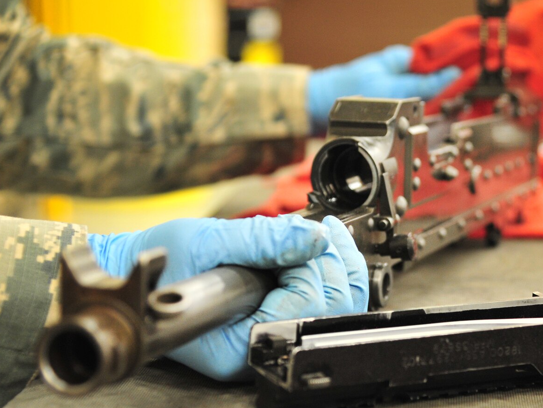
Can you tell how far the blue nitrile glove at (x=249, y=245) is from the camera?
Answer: 0.541 meters.
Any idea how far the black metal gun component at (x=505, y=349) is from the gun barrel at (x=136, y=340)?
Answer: 0.182 meters.
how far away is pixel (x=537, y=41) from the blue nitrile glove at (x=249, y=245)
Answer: 0.571 meters.
